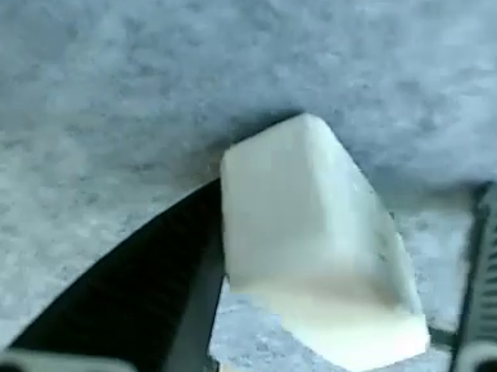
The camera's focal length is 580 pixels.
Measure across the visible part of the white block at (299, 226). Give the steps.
True size ~ 4.9 cm
Opposite edges: (257, 135), (366, 370)
Size in pixels = sqrt((366 - 257)**2 + (370 - 135)**2) = 259 px
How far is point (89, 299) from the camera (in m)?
0.091
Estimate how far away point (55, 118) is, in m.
0.113
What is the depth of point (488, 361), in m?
0.075
